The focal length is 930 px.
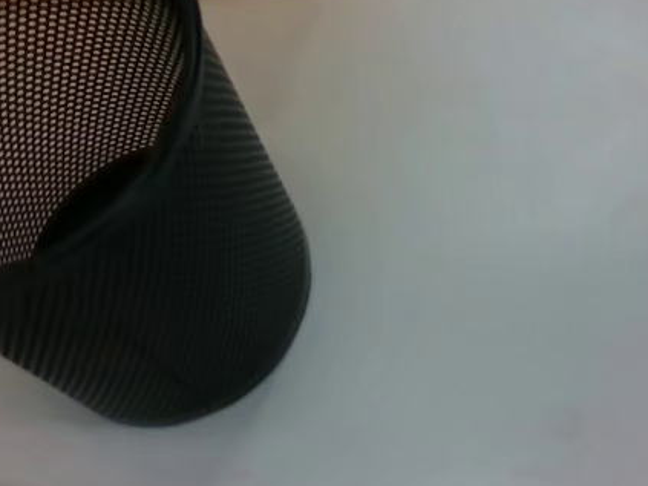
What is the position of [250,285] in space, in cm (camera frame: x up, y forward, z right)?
(-1.0, 21.0, -1.7)

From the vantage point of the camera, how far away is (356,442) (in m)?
0.23

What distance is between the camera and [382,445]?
0.750 feet

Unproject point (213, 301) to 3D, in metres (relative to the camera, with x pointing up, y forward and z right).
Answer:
(-0.012, 0.197, -0.023)

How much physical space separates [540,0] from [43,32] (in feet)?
0.46

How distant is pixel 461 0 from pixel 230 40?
7.1cm

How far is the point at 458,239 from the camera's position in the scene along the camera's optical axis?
0.25 m

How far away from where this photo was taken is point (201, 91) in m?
0.16

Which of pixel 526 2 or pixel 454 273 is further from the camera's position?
pixel 526 2

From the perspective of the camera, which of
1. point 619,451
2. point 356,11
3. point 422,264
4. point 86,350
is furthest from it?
point 356,11

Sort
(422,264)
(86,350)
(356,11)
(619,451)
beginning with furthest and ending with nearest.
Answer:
(356,11)
(422,264)
(619,451)
(86,350)

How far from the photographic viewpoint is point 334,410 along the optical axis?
0.23m

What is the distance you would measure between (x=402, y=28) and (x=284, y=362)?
106 millimetres

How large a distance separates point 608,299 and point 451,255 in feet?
0.13

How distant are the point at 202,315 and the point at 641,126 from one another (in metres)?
0.13

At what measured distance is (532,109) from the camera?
0.844ft

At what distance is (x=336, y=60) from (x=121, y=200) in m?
0.14

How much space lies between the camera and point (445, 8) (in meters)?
0.28

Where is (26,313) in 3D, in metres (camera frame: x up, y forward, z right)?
(-0.012, 0.159, -0.051)

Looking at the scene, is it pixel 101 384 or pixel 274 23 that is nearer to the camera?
pixel 101 384

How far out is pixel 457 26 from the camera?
0.27 meters

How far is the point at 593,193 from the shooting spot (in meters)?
0.24
